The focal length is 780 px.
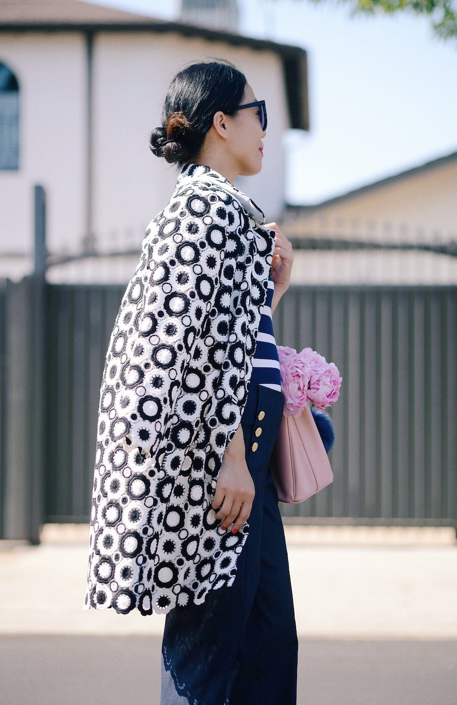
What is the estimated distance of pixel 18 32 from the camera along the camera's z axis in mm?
13734

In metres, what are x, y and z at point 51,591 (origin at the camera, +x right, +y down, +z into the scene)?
(-1.06, 1.43, 4.69)

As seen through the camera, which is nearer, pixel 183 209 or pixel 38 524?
pixel 183 209

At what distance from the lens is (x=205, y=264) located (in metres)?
1.80

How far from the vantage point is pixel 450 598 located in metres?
4.51

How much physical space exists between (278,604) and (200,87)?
1354 mm

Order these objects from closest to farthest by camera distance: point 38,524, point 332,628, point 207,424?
point 207,424 → point 332,628 → point 38,524

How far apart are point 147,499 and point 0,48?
13.8 m

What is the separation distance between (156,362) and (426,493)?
179 inches

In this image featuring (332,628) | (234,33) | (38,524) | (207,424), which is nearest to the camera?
(207,424)

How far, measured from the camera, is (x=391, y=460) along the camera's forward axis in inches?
230

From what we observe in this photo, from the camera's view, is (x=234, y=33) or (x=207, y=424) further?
(x=234, y=33)

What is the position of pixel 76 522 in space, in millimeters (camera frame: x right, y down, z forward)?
(-1132, 1267, 5840)

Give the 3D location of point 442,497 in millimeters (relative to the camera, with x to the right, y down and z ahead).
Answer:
(1597, 1080, 5832)

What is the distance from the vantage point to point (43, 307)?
19.1 feet

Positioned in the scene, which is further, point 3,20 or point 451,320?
point 3,20

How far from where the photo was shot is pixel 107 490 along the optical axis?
5.73 ft

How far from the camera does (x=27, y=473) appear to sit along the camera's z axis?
572 centimetres

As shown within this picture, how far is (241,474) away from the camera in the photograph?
1830 millimetres

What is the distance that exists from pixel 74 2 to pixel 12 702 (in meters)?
14.7

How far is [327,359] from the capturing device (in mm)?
5836

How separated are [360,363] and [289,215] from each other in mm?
8324

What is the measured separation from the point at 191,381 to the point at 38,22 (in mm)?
13373
